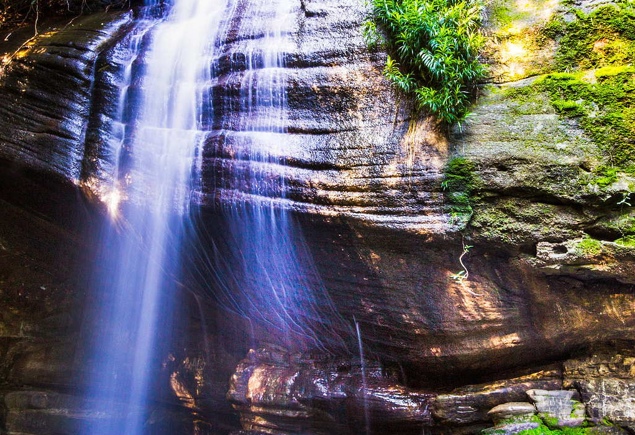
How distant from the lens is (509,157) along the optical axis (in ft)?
20.1

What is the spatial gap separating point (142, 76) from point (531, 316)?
597 cm

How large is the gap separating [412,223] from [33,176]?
4749 mm

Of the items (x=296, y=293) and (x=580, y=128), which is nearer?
(x=580, y=128)

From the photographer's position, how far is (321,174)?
6.71 m

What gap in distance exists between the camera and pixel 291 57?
759 centimetres

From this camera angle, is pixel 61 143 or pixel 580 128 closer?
pixel 580 128

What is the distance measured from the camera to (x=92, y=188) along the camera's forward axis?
7.25 m

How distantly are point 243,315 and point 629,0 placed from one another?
6532mm

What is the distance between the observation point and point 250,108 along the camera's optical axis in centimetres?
740

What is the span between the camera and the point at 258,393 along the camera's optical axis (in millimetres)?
7796

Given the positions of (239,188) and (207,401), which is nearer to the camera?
(239,188)

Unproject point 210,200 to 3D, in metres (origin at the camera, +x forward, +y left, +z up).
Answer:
(7.05, 1.30, 0.20)

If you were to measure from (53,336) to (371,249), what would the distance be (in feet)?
19.5

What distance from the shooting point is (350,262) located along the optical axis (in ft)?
22.5

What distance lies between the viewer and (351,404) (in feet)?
23.7

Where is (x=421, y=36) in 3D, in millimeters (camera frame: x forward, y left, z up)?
(6848, -1285, 2225)

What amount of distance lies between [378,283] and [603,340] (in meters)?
2.74

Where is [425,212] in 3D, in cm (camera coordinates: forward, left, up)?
(627, -123, 6)

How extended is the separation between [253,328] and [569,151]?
4.94m

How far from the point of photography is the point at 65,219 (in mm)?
7850
